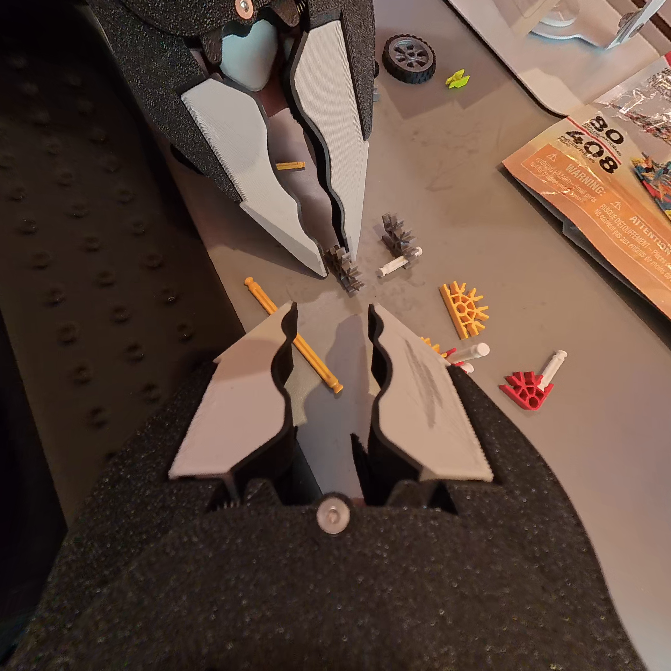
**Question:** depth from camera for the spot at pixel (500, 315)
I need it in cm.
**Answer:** 18.9

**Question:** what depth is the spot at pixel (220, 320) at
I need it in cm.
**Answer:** 15.0

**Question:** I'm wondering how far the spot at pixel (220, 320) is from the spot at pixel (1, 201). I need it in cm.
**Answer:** 12.7

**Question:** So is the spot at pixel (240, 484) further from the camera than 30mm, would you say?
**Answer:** yes

